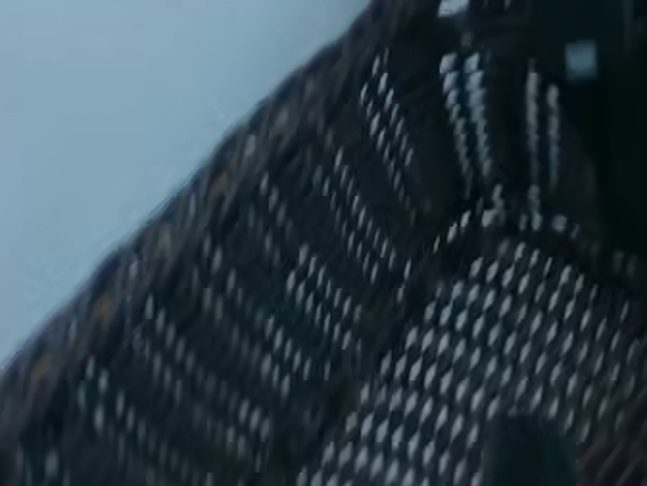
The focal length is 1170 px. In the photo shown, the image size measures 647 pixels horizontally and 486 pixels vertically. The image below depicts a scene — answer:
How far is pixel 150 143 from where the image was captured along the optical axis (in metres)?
0.693

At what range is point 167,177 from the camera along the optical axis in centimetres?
70.8

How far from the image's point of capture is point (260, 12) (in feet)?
2.499

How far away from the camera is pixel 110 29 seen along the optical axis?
25.92 inches

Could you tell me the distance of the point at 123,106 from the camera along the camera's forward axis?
673 mm

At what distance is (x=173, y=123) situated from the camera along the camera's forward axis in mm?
709

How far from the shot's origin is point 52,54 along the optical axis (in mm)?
630

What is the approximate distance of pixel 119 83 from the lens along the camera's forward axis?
2.199ft

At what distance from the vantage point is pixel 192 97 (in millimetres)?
719
